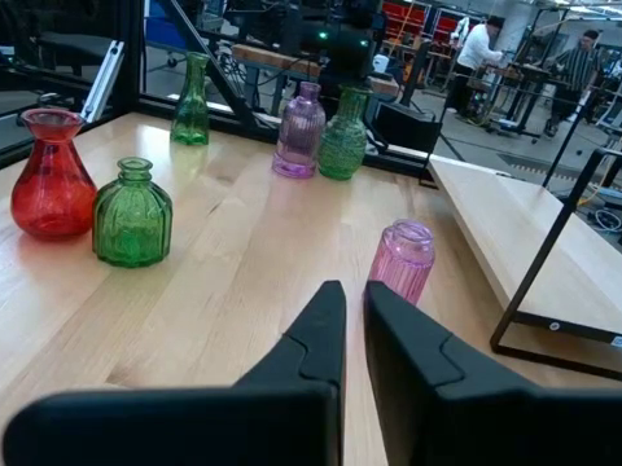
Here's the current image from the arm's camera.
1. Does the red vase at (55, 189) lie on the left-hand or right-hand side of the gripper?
left
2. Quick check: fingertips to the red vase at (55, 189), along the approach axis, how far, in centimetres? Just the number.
23.8
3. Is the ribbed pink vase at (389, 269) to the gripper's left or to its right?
right
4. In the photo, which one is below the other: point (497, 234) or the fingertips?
the fingertips
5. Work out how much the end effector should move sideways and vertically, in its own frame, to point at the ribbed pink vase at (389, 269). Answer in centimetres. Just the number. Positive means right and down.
5.2, 8.8
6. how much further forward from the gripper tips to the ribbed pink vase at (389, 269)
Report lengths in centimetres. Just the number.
20.9
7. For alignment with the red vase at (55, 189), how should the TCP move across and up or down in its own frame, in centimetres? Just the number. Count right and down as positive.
-21.9, 3.1
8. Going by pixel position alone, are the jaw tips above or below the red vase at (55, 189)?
below
